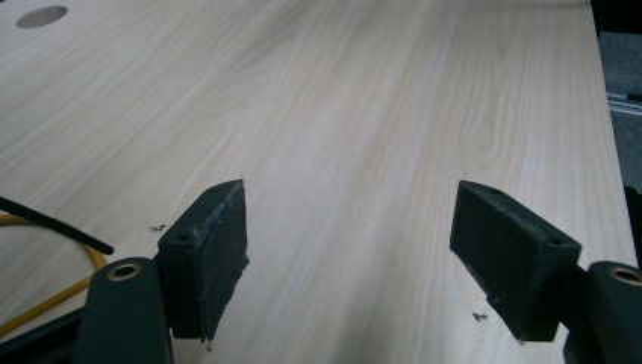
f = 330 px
- Which is at less depth: point (205, 349) or point (524, 285)?
- Point (524, 285)
- What's the depth to point (560, 308)? A rough figure will do. Say it as you would aloud.
- Three inches
- Between point (560, 308) and point (244, 173), how far is it? A rough figure will do. Say it as you would aloud.
- Six inches
- Determine the distance from point (205, 349) to point (406, 302). A rough figure will do. Say it as you would aloud.
- Three inches
- How far from the camera would you say point (244, 173) is? A rough figure will do. Say it as you would aloud.
- Eight inches
- So how far away from us is point (613, 91) in this picture? A rough figure will do. Say it as you would aloud.
- Fifty-one inches
